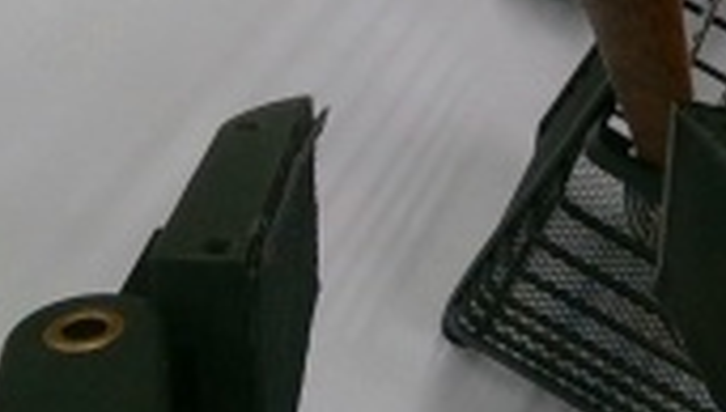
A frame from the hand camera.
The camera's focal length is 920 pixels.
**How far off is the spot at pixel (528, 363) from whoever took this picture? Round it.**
Around 26 centimeters.

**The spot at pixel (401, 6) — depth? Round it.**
It's roughly 31 centimeters from the lens.

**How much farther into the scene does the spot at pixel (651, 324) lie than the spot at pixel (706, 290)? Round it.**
19 centimeters farther.

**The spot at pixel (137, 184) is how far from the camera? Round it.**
Estimated at 27 centimeters.

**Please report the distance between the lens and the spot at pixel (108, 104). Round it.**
The camera is 28 centimeters from the spot at pixel (108, 104).

